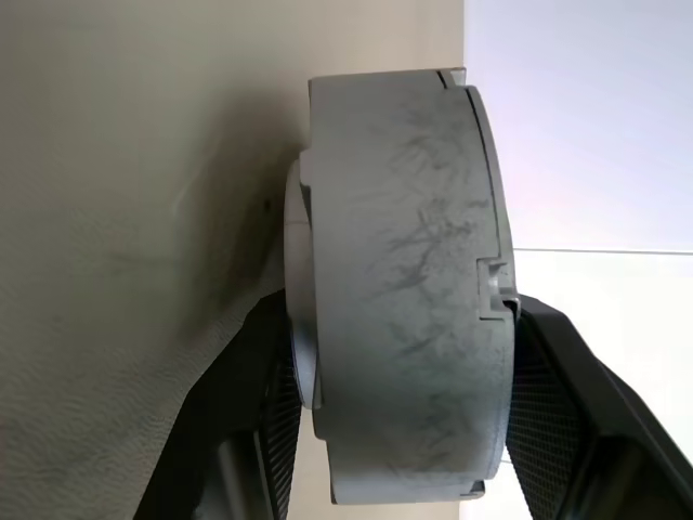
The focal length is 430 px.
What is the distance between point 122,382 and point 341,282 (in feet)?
0.140

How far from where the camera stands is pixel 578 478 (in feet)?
0.198

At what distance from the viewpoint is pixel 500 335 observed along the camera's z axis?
0.216ft

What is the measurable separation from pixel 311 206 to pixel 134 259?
33 mm

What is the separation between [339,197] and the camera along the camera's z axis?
0.230 feet

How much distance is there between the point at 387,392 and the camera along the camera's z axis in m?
0.067

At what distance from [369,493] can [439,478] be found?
0.014 metres

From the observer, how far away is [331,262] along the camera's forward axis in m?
0.067

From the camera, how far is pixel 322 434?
2.84 inches

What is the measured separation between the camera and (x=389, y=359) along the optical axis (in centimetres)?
6.5

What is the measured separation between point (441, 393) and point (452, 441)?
1.1 centimetres

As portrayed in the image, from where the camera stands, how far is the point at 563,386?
6.2 cm

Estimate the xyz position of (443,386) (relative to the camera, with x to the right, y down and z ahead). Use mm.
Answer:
(15, 19, 66)

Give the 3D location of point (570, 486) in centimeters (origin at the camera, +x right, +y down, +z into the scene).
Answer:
(3.3, 3.3, 6.2)

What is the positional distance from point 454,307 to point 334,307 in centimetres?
1.8

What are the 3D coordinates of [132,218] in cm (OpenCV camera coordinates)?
(-3.8, -0.8, 7.5)

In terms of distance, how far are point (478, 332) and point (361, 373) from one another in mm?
19

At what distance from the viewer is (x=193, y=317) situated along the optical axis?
0.087 meters
